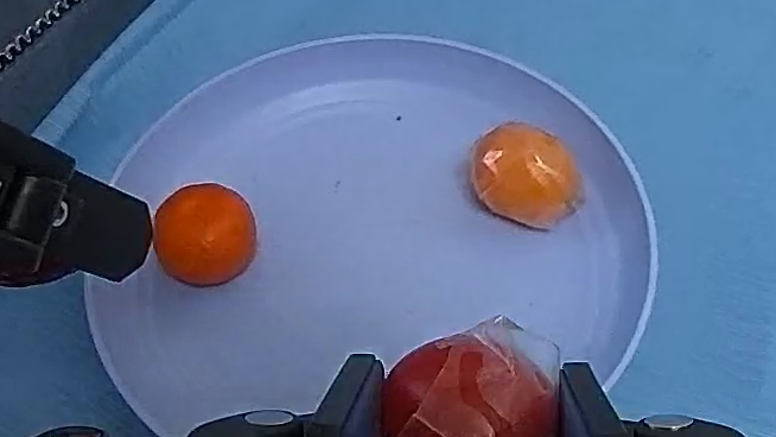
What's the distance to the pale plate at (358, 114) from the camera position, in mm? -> Approximately 362 millimeters.
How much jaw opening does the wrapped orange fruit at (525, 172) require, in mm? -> Something like 43 millimeters.
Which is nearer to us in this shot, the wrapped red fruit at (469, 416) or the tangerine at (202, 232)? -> The nearer one is the wrapped red fruit.
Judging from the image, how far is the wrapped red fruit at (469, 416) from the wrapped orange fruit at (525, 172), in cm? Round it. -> Around 20 centimeters.
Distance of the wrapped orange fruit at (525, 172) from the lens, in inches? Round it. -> Looks like 13 inches.
